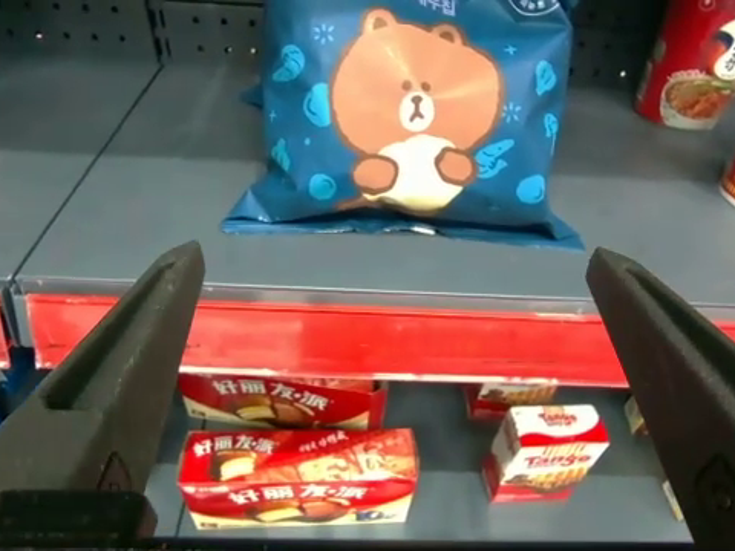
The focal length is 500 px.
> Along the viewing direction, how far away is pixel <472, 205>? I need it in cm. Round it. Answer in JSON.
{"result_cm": 28}
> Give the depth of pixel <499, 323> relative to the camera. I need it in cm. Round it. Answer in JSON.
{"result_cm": 26}
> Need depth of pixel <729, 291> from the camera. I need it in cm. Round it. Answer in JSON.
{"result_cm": 28}
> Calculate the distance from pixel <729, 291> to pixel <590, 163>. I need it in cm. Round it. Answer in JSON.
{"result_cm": 14}
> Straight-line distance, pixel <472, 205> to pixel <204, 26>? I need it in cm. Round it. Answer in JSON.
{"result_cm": 34}
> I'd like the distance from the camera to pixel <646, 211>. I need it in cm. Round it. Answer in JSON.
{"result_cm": 34}
